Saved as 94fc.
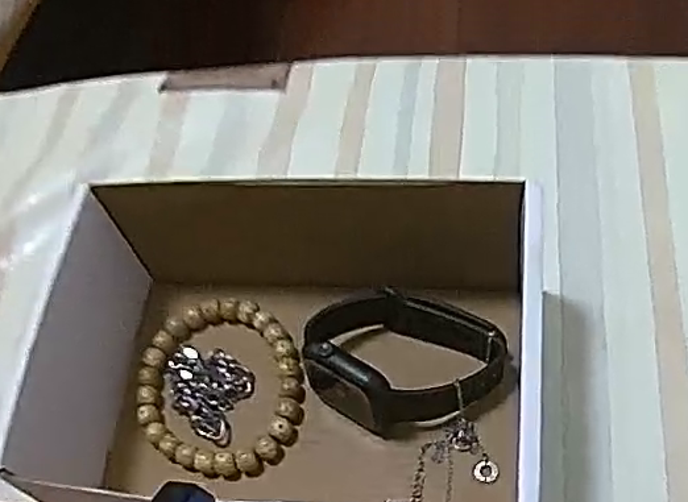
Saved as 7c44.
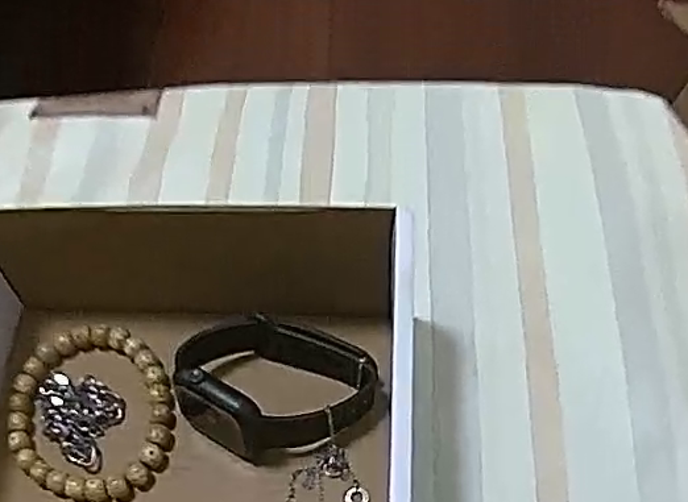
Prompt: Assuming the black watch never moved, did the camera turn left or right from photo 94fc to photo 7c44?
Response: right

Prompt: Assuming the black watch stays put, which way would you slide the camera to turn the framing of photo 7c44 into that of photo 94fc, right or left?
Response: left

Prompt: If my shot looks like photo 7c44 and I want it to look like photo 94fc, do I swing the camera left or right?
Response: left

